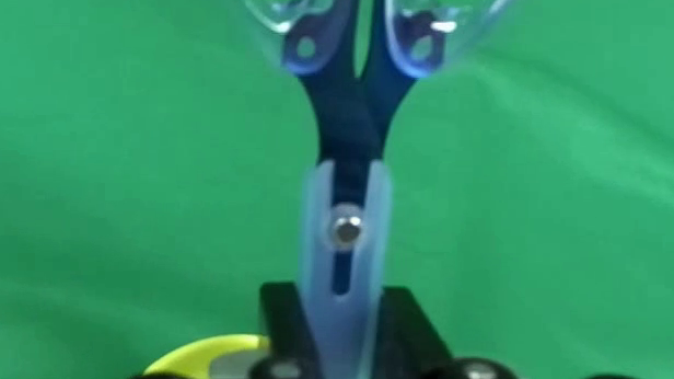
Q: How far off is the spot at pixel column 6, row 303 from whoever took this picture, in meters?
A: ~0.297 metres.
Q: How far off is the spot at pixel column 474, row 337 from whoever took this picture, in meters?
A: ~0.346 metres.
Q: How far off is the spot at pixel column 652, row 90 from whoever took this picture, in meters?
A: ~0.438 metres.
Q: How far off is the spot at pixel column 326, row 210 from whoever took this picture, in meters?
A: ~0.158 metres.
Q: How far off is the spot at pixel column 615, row 35 from whoever took this picture, in meters?
A: ~0.449 metres.
Q: How far off is the spot at pixel column 409, row 322 from whoever took this picture, in meters?
A: ~0.154 metres.
Q: The spot at pixel column 570, row 241 — depth, in meters?
A: ~0.382 metres.
